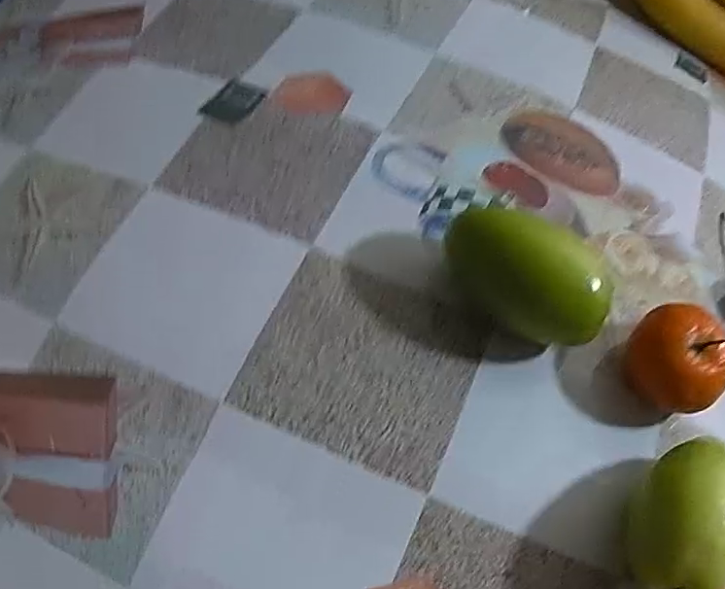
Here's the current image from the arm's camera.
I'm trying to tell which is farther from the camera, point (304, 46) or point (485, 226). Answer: Point (304, 46).
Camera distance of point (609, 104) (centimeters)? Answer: 25.7 cm.
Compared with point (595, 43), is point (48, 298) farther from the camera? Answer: No.
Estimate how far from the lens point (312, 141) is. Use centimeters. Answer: 22.7 cm.
